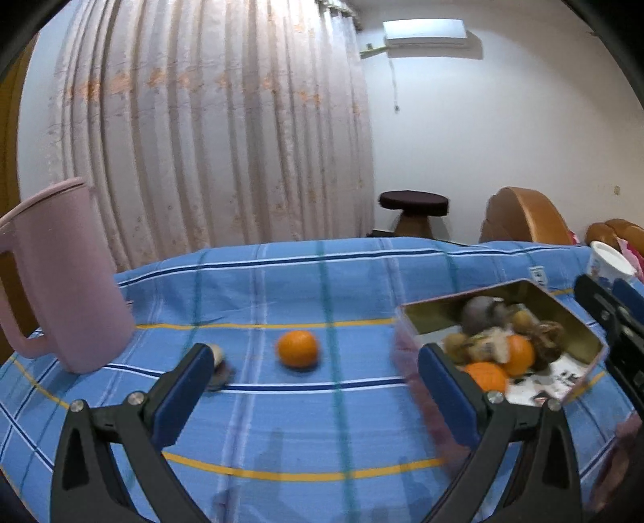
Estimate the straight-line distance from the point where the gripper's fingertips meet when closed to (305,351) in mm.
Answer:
78

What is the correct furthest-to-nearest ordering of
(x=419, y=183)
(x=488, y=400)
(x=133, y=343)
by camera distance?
(x=419, y=183) > (x=133, y=343) > (x=488, y=400)

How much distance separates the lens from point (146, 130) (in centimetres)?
64.1

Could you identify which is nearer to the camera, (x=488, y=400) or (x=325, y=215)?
(x=488, y=400)

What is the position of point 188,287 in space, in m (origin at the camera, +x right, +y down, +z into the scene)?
(-0.161, 0.015, 0.285)

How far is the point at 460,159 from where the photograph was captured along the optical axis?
183.1cm

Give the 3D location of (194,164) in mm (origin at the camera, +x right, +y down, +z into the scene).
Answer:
(-508, -470, 877)

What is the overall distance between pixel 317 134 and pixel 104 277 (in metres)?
1.634

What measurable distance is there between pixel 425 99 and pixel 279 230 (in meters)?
1.923

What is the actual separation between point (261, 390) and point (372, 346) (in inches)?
4.41

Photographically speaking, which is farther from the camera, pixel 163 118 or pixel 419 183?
pixel 419 183

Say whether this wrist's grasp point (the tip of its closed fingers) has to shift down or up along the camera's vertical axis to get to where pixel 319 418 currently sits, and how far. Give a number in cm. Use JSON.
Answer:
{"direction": "down", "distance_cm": 7.2}

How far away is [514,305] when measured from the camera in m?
0.237

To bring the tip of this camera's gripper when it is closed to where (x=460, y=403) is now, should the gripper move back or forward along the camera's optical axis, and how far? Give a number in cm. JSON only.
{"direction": "back", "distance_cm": 6.3}

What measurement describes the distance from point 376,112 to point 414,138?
45.6cm

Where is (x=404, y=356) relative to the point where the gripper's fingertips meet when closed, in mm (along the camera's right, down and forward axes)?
(74, 32, 56)

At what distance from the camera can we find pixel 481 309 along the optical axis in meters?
0.190

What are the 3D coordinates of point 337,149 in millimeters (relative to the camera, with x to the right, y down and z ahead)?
(176, -991, 1761)

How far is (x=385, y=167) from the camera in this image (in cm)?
224.3

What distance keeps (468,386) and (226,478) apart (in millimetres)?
155

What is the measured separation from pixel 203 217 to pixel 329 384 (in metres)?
0.999

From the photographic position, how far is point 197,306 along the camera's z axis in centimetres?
27.6

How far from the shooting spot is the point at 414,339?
0.557 ft

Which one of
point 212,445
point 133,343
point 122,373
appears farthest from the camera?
point 133,343

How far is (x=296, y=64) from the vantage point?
112.1 cm

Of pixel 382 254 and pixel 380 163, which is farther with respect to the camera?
pixel 380 163

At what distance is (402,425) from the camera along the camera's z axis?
148 mm
